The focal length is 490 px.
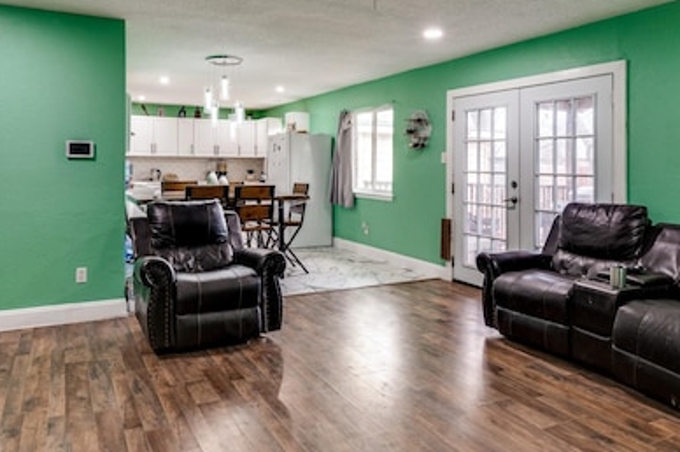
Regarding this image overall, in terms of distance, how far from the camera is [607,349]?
3.15 metres

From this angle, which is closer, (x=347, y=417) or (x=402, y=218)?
(x=347, y=417)

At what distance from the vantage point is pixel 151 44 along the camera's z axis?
469 cm

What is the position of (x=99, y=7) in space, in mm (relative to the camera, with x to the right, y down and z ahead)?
(-1874, -1696, 3524)

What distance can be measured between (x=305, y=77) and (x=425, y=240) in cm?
273

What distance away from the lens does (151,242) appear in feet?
12.4

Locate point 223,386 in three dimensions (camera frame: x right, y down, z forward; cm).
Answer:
(-69, 92, 292)

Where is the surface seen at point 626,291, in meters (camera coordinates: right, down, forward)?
(1.69, 0.37, 3.12)

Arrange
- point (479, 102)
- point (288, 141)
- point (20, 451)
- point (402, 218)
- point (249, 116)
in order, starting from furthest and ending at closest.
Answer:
point (249, 116) → point (288, 141) → point (402, 218) → point (479, 102) → point (20, 451)

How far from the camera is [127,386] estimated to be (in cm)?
286

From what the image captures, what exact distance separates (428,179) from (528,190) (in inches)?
54.3

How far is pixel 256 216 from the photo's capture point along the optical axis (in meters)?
5.37

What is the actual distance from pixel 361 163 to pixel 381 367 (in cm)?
436

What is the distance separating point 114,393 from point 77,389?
0.23 metres

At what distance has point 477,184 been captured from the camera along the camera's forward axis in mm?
5326

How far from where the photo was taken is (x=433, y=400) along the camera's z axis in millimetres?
2853

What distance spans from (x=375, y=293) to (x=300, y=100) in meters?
4.79

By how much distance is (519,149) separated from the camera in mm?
4819

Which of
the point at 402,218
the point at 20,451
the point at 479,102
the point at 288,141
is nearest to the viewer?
the point at 20,451

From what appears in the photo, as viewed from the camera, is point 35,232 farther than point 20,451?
Yes

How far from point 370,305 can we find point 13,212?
3.10m

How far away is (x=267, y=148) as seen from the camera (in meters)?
8.75

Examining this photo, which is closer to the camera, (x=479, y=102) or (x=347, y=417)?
(x=347, y=417)
